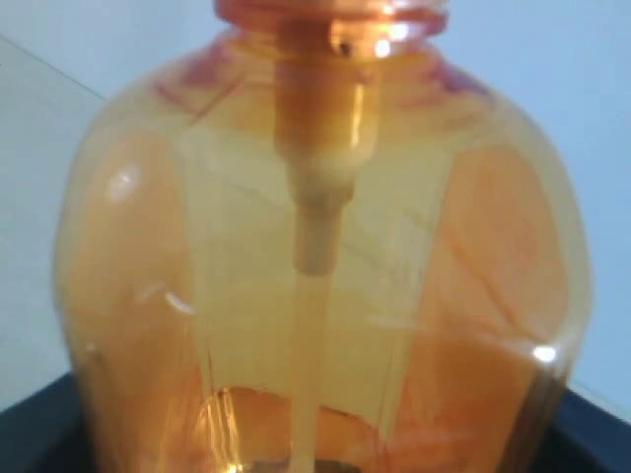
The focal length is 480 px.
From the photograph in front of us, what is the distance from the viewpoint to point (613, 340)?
49.8 cm

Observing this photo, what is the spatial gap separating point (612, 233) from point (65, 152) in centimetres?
53.6

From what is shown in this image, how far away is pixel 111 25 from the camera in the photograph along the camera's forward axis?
0.520 meters

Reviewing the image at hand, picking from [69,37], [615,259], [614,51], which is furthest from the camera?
[69,37]

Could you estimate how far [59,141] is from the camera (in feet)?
1.704

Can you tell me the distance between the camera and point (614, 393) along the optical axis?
1.768 feet

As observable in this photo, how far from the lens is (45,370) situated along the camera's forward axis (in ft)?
1.173

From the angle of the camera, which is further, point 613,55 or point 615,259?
point 615,259

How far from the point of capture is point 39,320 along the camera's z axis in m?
0.380

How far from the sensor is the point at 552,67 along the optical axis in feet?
1.231

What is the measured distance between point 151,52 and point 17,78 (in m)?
0.175

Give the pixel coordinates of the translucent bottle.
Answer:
[325,297]

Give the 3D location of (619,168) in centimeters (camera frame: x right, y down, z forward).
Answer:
(24.9, -3.9, 40.0)

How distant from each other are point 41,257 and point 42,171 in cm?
10.8

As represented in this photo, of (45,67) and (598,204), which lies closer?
(598,204)

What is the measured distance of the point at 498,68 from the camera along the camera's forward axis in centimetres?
39.2

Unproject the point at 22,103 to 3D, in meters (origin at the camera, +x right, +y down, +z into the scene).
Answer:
(-0.320, -0.122, 0.538)

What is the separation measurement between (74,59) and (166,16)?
0.156 metres
